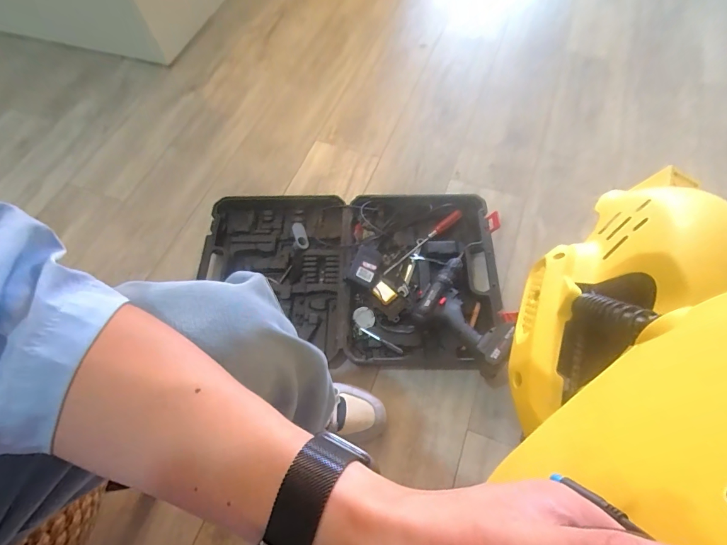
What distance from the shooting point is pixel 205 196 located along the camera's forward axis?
37.68 inches

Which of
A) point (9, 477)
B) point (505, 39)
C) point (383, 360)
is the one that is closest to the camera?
point (9, 477)

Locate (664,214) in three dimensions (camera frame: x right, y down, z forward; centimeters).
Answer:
(40.4, -7.8, 50.4)

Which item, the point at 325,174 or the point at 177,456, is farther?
the point at 325,174

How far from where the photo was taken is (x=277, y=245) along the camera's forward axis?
0.891m

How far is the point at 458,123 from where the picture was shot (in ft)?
3.498

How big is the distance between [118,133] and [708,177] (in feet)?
4.981

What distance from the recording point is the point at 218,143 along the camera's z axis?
1036 mm

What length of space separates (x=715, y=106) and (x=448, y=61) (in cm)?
77.2

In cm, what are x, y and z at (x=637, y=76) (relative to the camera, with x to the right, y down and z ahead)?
(81.2, -58.1, 111.1)

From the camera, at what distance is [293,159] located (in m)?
1.008

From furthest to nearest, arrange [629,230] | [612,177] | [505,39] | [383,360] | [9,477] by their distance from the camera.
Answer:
[505,39], [612,177], [383,360], [629,230], [9,477]

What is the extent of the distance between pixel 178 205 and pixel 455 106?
0.814m

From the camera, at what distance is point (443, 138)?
1046 millimetres

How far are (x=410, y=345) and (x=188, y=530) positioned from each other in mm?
524

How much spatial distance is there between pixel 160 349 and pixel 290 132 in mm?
964

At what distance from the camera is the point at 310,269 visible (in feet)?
2.813

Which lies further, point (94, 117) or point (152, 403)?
point (94, 117)

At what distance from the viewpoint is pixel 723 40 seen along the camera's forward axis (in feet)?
3.713

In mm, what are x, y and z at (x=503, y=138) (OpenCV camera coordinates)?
(385, -371, 1035)

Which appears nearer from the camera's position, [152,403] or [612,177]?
[152,403]

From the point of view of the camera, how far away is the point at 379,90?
111.2 cm

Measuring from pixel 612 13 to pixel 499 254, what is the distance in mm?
995
